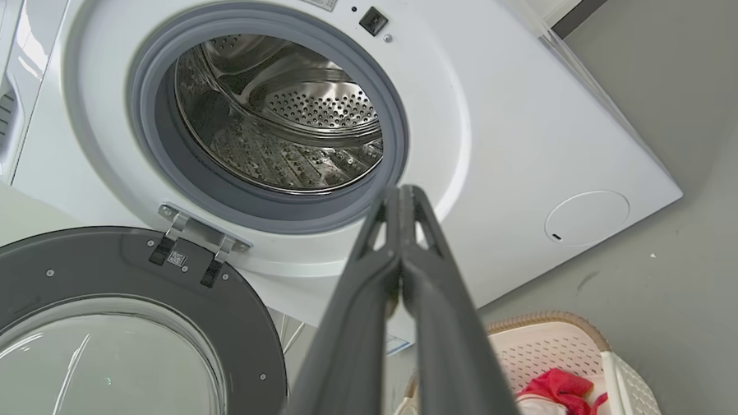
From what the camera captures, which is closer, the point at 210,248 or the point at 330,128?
the point at 210,248

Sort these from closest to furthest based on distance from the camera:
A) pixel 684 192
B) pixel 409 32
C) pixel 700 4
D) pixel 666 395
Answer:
pixel 409 32 < pixel 666 395 < pixel 684 192 < pixel 700 4

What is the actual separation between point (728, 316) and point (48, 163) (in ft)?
2.845

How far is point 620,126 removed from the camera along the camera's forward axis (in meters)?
0.448

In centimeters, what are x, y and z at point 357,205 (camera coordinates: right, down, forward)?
(-1.7, -0.5, 58.6)

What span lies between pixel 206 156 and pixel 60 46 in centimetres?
23.1

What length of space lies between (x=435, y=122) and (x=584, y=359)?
0.357m

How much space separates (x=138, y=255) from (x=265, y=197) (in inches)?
7.47

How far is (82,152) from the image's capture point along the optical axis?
0.526 meters

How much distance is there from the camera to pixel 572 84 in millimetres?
411

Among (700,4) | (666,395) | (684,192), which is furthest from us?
(700,4)

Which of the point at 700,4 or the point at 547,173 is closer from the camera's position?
the point at 547,173

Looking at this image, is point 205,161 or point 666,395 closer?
point 666,395

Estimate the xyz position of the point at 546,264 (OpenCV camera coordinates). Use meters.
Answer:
(0.277, 0.089, 0.632)

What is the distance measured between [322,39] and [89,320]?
17.24 inches

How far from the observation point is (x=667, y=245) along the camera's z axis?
542 mm

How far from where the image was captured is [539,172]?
19.58 inches

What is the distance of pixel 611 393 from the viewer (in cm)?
36.7

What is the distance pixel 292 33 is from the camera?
1.349ft

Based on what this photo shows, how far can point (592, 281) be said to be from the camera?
0.613 m

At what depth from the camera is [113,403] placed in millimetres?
513

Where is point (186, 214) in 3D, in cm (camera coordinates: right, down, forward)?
(-27.4, 0.8, 62.3)

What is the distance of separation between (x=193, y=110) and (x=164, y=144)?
121 mm
